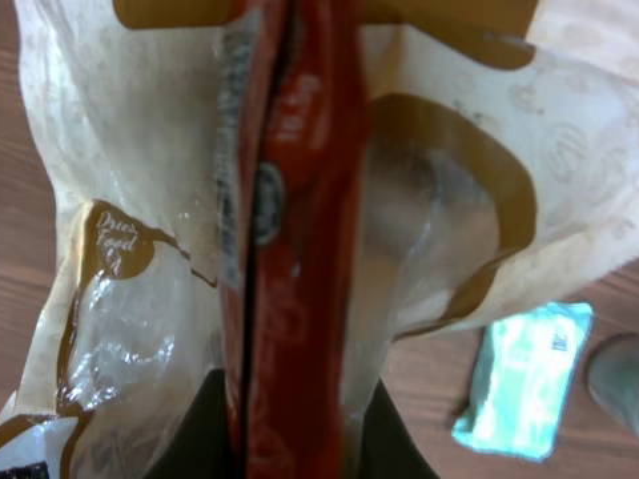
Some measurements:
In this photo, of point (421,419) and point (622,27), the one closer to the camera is point (622,27).
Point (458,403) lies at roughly 37 cm from the camera.
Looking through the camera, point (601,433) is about 38 cm away.
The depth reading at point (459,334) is 36 cm.
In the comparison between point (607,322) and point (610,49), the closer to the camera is point (610,49).
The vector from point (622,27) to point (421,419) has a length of 32 cm.
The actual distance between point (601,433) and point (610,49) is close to 30 cm.
